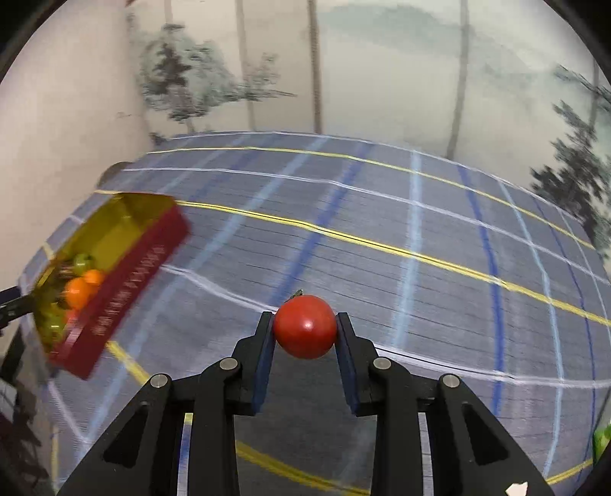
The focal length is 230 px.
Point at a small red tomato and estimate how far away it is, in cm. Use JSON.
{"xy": [304, 327], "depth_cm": 9.9}
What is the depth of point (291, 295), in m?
0.201
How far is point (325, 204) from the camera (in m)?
0.293
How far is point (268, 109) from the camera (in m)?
0.920
